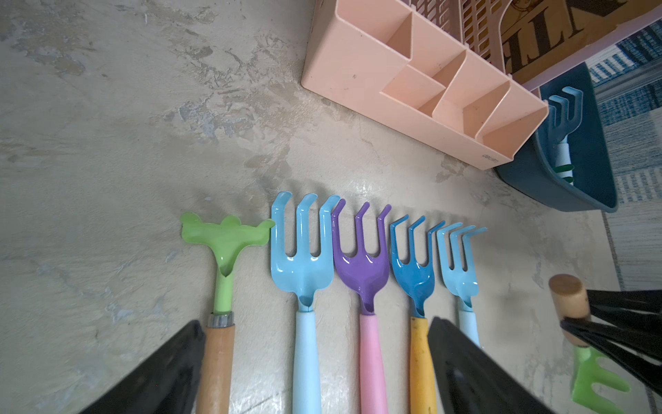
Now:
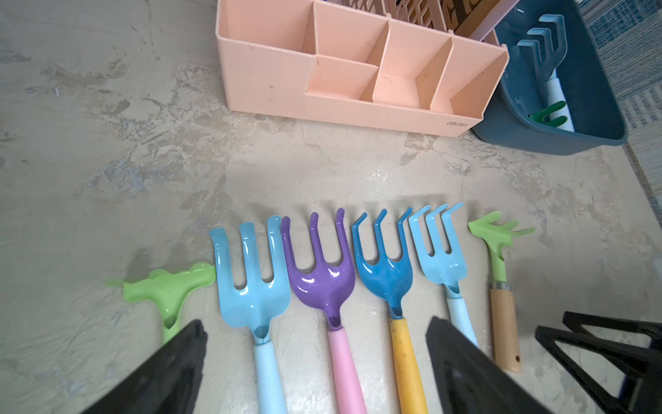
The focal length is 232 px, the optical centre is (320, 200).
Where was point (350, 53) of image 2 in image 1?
[423, 69]
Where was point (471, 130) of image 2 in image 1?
[495, 168]
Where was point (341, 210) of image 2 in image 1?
[388, 207]
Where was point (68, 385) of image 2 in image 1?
[115, 310]
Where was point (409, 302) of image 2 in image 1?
[428, 305]
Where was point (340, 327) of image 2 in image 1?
[373, 313]
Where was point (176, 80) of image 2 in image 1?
[257, 43]
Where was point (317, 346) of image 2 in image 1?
[347, 327]
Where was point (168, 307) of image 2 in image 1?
[222, 257]
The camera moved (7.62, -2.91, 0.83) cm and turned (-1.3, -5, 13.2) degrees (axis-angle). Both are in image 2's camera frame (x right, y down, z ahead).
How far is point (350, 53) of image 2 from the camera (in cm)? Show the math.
In image 1: (423, 69)
Lens distortion: small, but non-square pixels can throw off triangulation
Estimated depth ≈ 26.4 cm
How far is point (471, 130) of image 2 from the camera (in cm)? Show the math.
In image 1: (495, 168)
Lens distortion: small
With the camera's turn undone = (495, 168) rotated by (1.3, 5, -13.2) degrees = (516, 115)
Shift in x = 516 - 471 = 45 px
Pixels from centre = 516 - 320 = 196 px
Depth = (focal length · move right - pixels from centre · move ahead) / shift = (232 · 7.62 - 196 · 0.83) / 45 = (1767.84 - 162.68) / 45 = 1605.16 / 45 = 35.7 cm
